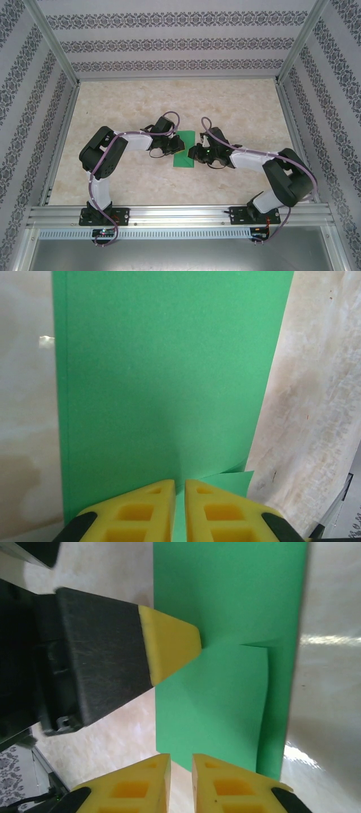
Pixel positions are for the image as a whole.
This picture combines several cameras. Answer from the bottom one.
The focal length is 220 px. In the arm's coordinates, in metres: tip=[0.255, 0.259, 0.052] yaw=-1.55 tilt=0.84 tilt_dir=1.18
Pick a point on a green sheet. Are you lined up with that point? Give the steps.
Green sheet: at (220, 705)
Where the gripper would land if lowered vertically: (233, 736)
Error right in the image ≈ -0.009 m
Error up in the image ≈ 0.016 m
Image right, in the arm's axes = (cos(yaw), sin(yaw)) = (cos(-1.55), sin(-1.55)) = (0.021, -1.000)
Image up, in the arm's axes = (-sin(yaw), cos(yaw)) = (1.000, 0.021)
Move = error right · image right + error up · image up = -0.009 · (0.021, -1.000) + 0.016 · (1.000, 0.021) = (0.016, 0.009) m
Goal = tip + move = (0.255, 0.259) + (0.016, 0.009) = (0.271, 0.268) m
Distance to move = √(0.016² + 0.009²) = 0.018 m
Lined up (within 0.02 m)? 0.018 < 0.02, so yes
